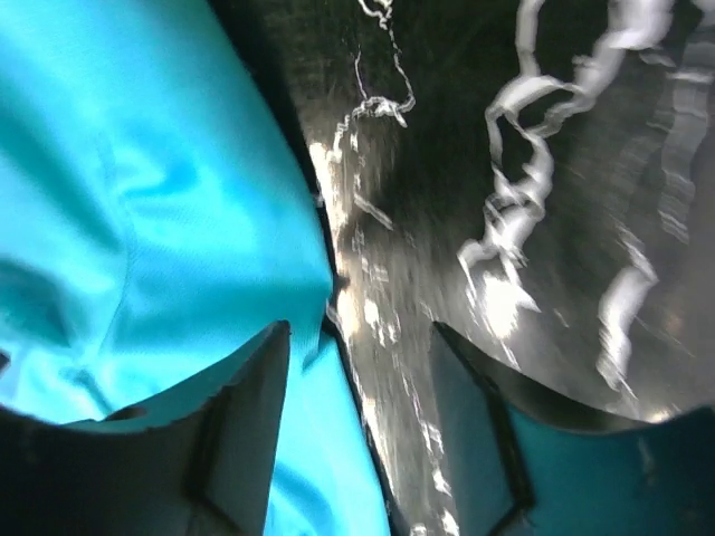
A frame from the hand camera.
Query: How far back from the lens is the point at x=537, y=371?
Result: The camera is 18.1 cm from the point at x=537, y=371.
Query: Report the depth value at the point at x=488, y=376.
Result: 9.3 cm or so.
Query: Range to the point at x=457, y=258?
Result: Depth: 16.5 cm.
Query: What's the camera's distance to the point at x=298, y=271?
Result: About 17.4 cm.
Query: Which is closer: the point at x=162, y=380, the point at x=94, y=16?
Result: I'd say the point at x=94, y=16.
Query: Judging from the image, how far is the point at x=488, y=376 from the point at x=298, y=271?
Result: Best guess: 9.9 cm.
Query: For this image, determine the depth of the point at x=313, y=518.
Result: It's 25.7 cm away.
